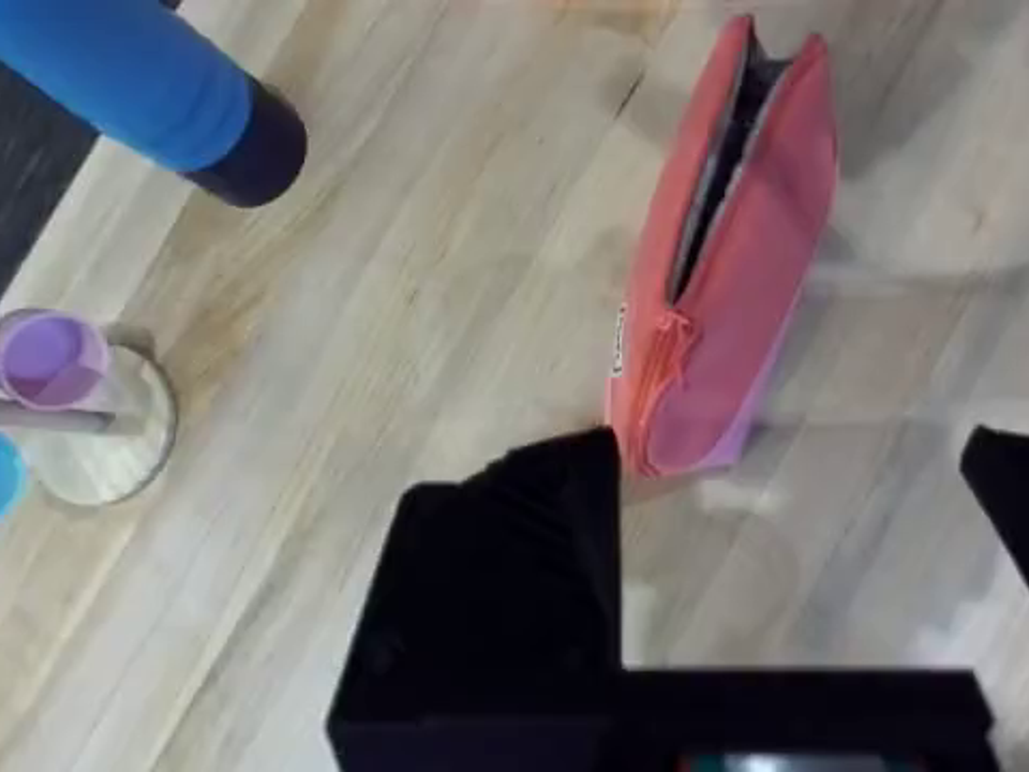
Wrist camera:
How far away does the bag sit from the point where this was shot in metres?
Somewhere near 0.353 metres.
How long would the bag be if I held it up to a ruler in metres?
My estimate is 0.208 metres.
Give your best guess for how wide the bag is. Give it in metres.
Looks like 0.086 metres.
